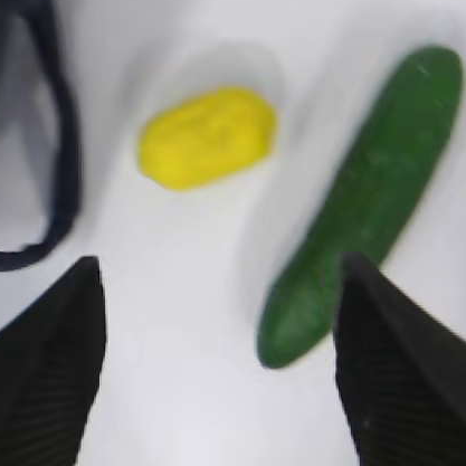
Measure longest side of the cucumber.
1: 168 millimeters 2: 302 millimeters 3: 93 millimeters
1

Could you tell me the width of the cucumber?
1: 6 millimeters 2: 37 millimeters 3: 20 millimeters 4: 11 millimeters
2

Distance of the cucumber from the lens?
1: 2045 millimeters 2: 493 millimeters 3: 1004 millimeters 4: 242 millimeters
4

